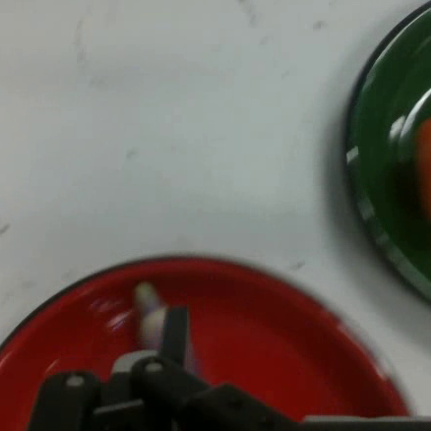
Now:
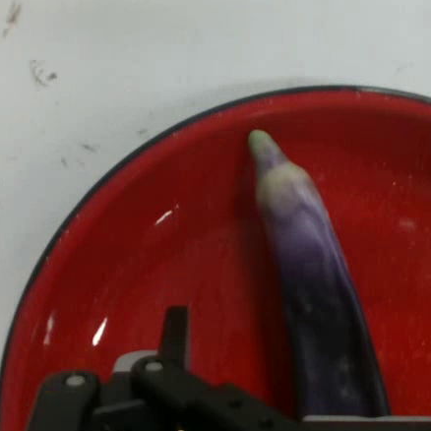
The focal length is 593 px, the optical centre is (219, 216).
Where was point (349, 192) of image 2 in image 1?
[212, 330]
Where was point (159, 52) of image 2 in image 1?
[85, 214]
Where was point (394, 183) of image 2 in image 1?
[243, 325]
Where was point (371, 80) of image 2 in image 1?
[236, 243]
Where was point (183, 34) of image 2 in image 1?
[103, 202]
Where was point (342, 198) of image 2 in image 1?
[207, 334]
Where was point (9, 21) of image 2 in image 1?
out of view
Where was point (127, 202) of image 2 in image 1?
[45, 336]
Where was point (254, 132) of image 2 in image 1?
[141, 283]
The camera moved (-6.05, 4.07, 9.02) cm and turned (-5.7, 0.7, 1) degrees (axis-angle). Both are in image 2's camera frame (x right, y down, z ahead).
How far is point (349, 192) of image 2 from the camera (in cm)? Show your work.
Match in image 1: (212, 330)
Lens distortion: small
Without the rotation = (212, 330) rotated by (5.7, -0.7, -1) degrees = (206, 270)
Shift in x = 206 − 349 = -143 px
Pixels from centre = 206 − 219 = -13 px
Depth = (focal length × move right − pixels from centre × move ahead) ÷ shift = (593 × (-6.05) − (-13) × 9.02) ÷ (-143) = (-3587.65 − (-117.26)) ÷ (-143) = -3470.39 ÷ (-143) = 24.3 cm
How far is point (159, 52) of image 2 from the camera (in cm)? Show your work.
Match in image 1: (85, 214)
Lens distortion: small
Without the rotation = (85, 214) rotated by (5.7, -0.7, -1) degrees = (76, 157)
Shift in y = 157 − 52 = 105 px
Pixels from centre = 157 − 216 = -59 px
Depth = (focal length × move down − pixels from centre × move ahead) ÷ shift = (593 × 4.07 − (-59) × 9.02) ÷ 105 = (2413.51 − (-532.18)) ÷ 105 = 2945.69 ÷ 105 = 28.1 cm
